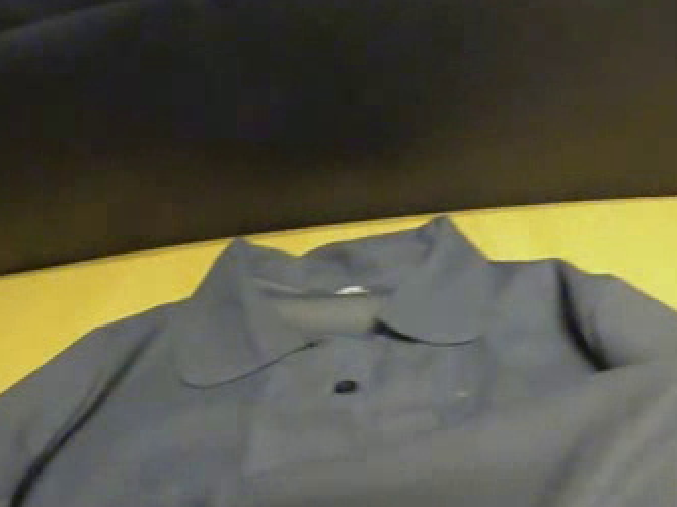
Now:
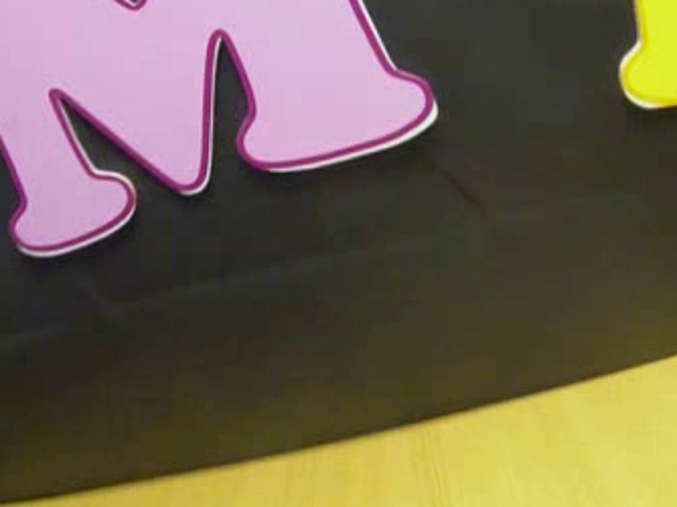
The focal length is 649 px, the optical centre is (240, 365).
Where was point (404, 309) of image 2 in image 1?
[561, 54]
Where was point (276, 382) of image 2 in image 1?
[384, 121]
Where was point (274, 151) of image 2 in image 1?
out of view
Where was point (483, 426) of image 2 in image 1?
[615, 221]
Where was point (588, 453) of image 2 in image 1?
out of view
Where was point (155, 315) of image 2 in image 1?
[249, 6]
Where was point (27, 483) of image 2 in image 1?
[20, 247]
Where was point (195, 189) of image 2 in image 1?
out of view
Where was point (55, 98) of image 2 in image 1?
out of view
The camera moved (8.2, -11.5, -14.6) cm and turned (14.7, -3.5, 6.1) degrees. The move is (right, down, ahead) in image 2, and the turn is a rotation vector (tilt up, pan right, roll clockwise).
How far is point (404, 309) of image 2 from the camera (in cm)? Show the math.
In image 1: (561, 54)
Lens distortion: too large to triangulate
Depth ≈ 55.0 cm
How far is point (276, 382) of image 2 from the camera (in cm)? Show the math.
In image 1: (384, 121)
Lens distortion: too large to triangulate
Depth ≈ 61.3 cm
